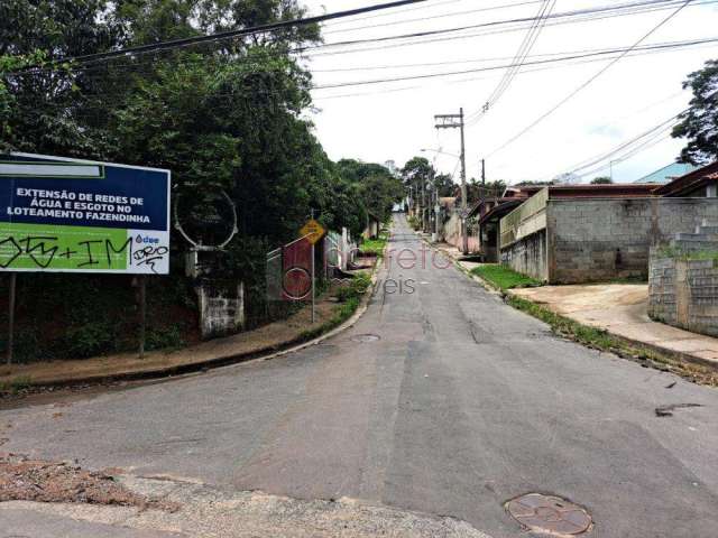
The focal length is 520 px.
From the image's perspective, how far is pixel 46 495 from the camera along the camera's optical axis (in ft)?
13.7

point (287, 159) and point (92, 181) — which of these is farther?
point (287, 159)

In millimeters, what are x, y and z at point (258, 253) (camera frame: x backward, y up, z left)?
(-12336, 360, 2385)

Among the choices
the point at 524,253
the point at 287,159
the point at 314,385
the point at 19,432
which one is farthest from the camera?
the point at 524,253

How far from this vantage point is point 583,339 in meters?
11.5

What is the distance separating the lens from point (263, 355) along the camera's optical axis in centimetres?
1051

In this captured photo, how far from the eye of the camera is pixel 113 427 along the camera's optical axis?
6.09 m

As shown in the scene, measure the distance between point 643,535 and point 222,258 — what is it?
31.4ft

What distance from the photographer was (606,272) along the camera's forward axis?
65.6 ft

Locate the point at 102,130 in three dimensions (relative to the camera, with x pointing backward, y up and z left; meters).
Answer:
(-11.79, 3.15, 5.82)

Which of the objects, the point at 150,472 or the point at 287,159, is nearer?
the point at 150,472

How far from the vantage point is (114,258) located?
32.6 ft

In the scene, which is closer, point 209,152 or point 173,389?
point 173,389

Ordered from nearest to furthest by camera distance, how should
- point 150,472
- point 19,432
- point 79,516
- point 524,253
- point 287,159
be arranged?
1. point 79,516
2. point 150,472
3. point 19,432
4. point 287,159
5. point 524,253

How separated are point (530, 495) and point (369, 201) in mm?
69092

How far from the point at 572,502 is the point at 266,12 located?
72.2 ft

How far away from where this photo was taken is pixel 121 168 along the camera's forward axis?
998 centimetres

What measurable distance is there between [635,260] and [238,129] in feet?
51.8

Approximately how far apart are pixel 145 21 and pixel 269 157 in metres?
9.68

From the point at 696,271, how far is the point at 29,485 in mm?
12140

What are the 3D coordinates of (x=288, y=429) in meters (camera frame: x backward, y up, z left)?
(-5.64, -1.75, 0.76)

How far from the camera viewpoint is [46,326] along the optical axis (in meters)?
10.0

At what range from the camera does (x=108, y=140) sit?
11.3m
